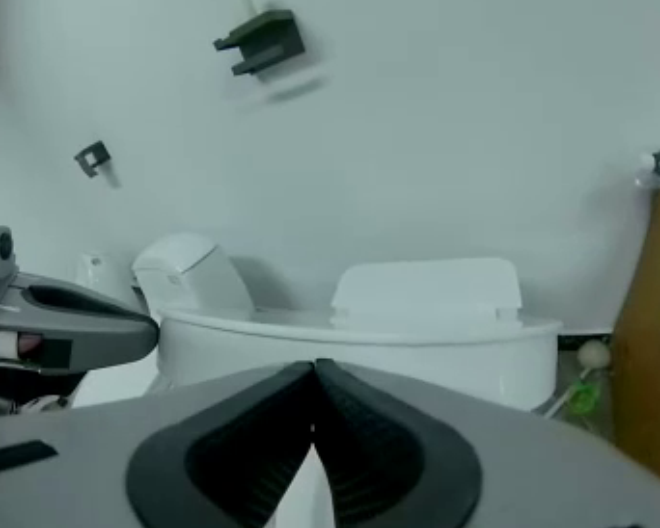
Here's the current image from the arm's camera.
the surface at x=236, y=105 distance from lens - 70 centimetres
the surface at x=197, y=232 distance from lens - 118 centimetres
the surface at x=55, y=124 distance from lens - 114 centimetres
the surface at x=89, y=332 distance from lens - 14 centimetres
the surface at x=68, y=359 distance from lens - 13 centimetres
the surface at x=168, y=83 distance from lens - 72 centimetres
